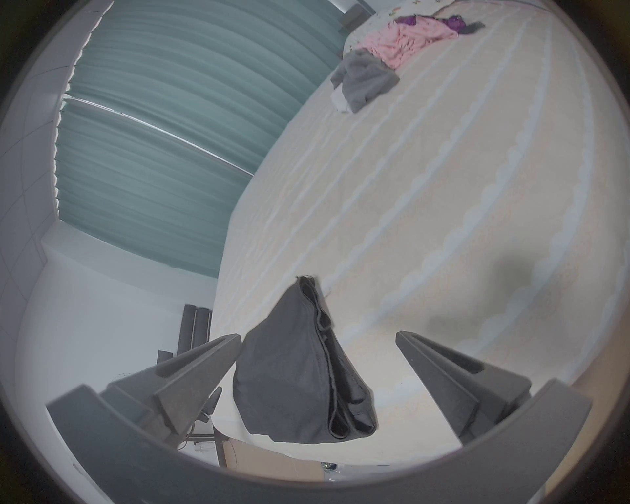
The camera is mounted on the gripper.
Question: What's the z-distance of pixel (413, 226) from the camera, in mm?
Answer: 162 mm

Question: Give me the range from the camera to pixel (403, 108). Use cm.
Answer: 21.5 cm

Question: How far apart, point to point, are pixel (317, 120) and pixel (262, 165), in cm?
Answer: 68.7 cm

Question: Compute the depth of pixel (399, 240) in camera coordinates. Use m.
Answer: 0.170 m

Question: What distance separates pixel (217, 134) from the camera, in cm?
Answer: 113.0 cm

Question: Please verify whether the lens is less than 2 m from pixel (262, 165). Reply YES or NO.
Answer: YES

